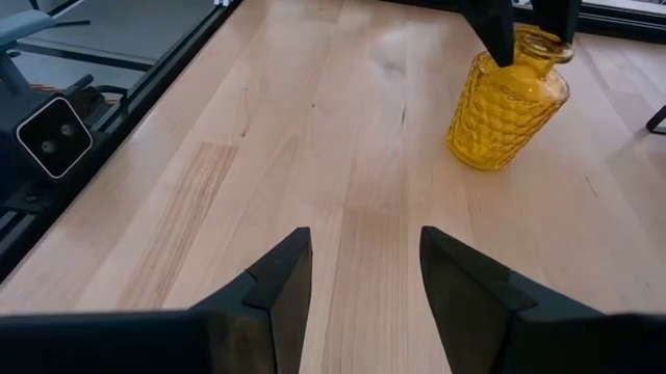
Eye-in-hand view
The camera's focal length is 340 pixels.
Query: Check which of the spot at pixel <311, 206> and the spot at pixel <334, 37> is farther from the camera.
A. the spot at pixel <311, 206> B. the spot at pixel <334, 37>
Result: B
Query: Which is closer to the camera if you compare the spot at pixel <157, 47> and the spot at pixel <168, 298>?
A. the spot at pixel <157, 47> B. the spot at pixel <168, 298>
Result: B
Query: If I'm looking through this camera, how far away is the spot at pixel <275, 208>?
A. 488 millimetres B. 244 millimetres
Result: B
